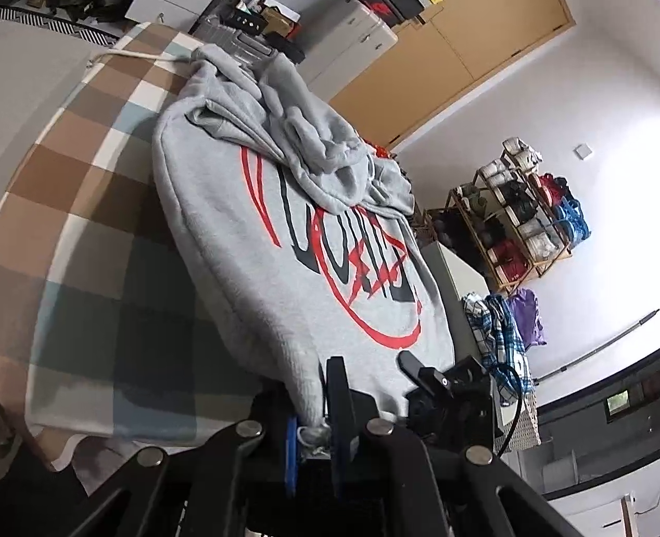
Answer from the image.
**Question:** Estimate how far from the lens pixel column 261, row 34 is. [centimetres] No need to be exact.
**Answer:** About 95 centimeters.

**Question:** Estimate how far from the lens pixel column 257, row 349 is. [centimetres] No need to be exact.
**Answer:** About 12 centimeters.

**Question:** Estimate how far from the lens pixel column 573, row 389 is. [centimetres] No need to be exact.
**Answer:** About 106 centimeters.

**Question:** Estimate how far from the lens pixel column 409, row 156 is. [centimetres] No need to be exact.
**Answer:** About 225 centimeters.

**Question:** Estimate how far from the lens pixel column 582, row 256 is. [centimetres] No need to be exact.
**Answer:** About 119 centimeters.

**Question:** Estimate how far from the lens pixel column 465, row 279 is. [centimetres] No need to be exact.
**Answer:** About 68 centimeters.

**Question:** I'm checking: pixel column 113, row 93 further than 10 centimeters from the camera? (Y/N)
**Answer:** Y.

